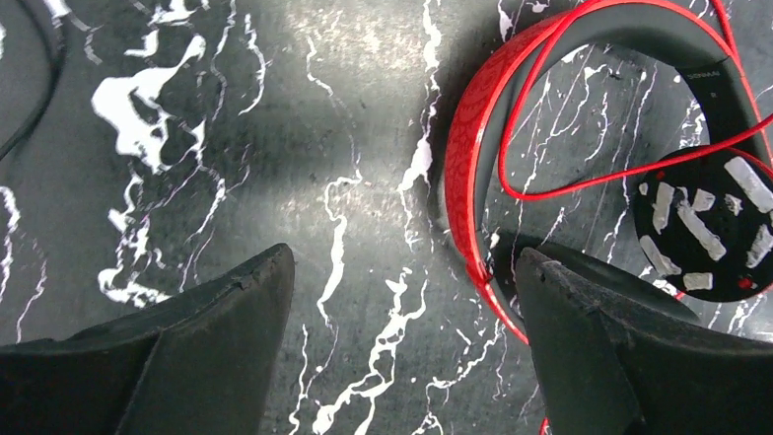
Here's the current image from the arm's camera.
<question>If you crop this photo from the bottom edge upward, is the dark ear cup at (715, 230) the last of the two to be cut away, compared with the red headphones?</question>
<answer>no</answer>
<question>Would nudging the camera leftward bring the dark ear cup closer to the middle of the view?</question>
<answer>no</answer>
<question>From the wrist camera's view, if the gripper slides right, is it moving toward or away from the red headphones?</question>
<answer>toward</answer>
